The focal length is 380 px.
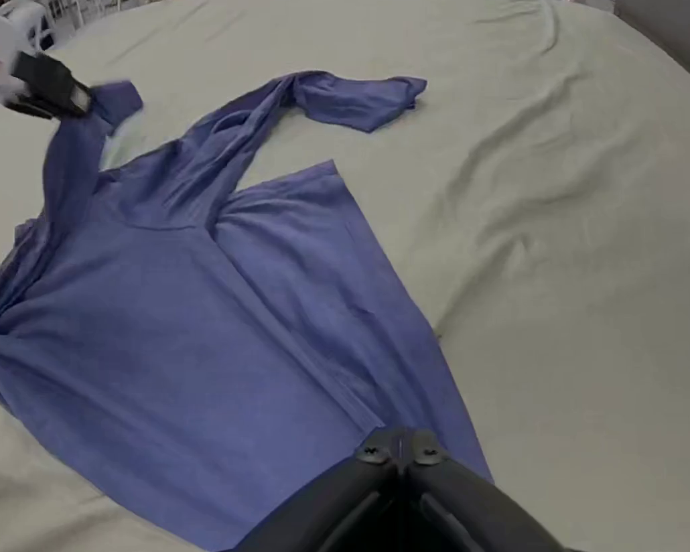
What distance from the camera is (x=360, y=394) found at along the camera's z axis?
217 mm

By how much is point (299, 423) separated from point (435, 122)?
0.338 meters

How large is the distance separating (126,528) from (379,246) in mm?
265

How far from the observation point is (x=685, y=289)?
0.237 meters

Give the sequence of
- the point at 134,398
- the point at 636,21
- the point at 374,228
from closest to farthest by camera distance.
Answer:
the point at 134,398
the point at 374,228
the point at 636,21

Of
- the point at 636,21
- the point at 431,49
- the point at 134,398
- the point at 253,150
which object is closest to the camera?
the point at 134,398

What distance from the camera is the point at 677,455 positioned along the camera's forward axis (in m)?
0.166

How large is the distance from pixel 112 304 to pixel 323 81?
0.335 m

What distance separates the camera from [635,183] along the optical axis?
31.7 centimetres

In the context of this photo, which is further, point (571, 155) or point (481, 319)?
point (571, 155)

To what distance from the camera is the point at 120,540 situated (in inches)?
6.84

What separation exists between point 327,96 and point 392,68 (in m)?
0.152

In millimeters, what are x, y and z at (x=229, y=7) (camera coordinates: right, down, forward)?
(-321, -677, 797)

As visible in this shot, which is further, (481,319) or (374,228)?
(374,228)

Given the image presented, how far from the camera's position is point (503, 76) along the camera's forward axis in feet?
1.522

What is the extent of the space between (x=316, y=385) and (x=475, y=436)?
97 millimetres

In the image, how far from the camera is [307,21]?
2.132 ft

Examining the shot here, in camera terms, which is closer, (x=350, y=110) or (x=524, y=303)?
(x=524, y=303)

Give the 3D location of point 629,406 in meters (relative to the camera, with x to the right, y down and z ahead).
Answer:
(0.184, 0.090, 0.194)

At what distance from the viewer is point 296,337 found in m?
0.242

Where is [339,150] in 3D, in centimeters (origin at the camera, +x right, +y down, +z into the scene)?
(-0.8, -12.6, 36.9)

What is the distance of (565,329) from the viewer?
234 millimetres

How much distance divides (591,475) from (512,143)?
0.326m
